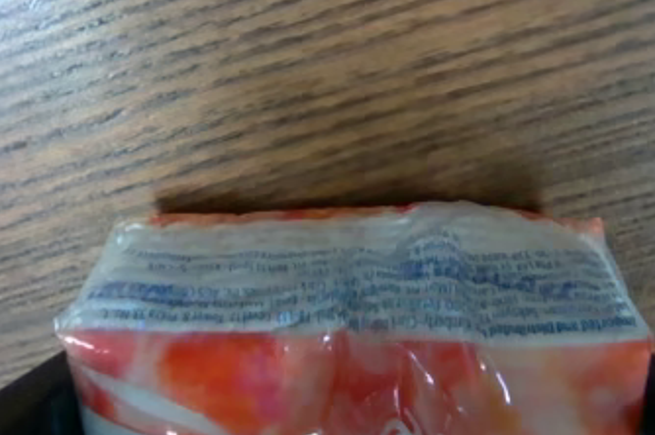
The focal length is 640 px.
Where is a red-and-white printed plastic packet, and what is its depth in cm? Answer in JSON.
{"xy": [389, 345], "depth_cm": 7.2}
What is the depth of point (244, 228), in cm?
9.2
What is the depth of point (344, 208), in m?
0.100
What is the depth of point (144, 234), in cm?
9.1
